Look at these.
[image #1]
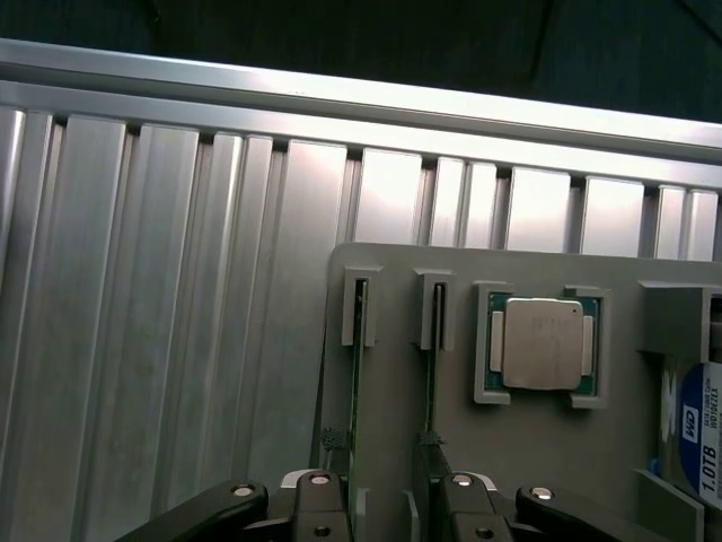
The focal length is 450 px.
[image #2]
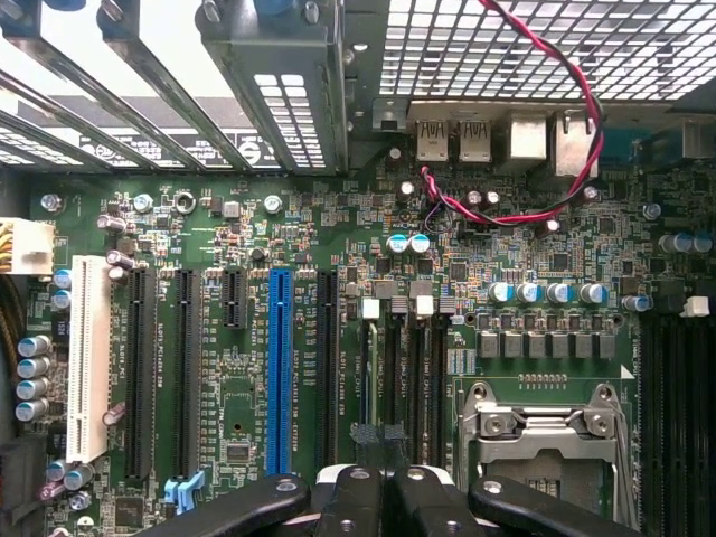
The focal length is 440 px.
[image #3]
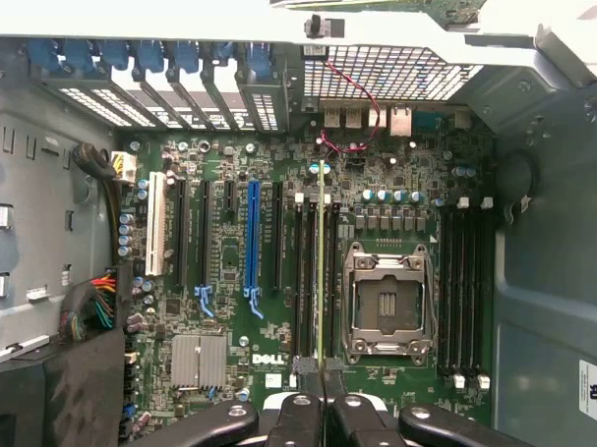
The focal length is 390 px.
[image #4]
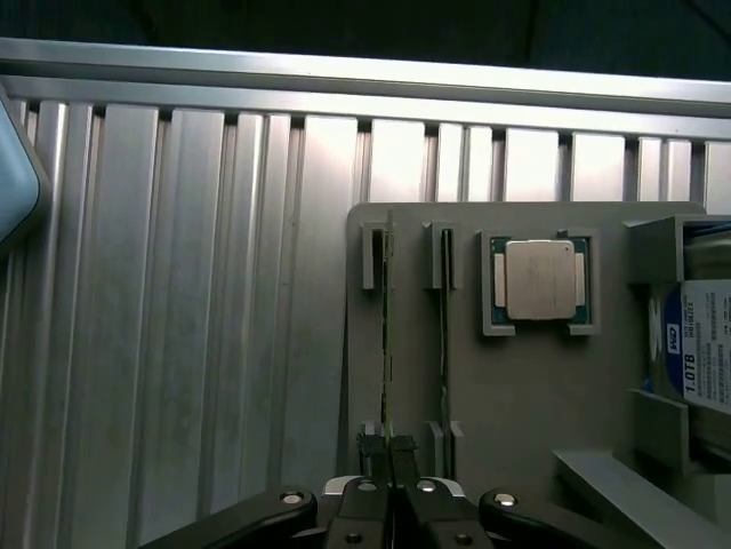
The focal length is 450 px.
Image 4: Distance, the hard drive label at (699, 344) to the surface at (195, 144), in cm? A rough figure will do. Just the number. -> 29
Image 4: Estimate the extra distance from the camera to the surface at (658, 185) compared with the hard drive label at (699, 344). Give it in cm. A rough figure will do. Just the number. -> 5
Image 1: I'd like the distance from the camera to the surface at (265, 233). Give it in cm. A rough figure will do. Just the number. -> 23
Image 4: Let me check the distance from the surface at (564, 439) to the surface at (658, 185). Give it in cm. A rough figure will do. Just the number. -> 16
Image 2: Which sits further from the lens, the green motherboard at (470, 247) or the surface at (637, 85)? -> green motherboard at (470, 247)
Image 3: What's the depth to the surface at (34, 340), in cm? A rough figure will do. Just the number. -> 24
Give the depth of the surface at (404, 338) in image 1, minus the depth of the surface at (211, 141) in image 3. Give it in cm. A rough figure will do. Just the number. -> -11
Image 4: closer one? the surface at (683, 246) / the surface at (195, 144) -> surface at (683, 246)
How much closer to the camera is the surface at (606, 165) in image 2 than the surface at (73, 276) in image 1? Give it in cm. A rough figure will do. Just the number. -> 3
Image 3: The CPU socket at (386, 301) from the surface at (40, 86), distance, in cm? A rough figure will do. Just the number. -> 29
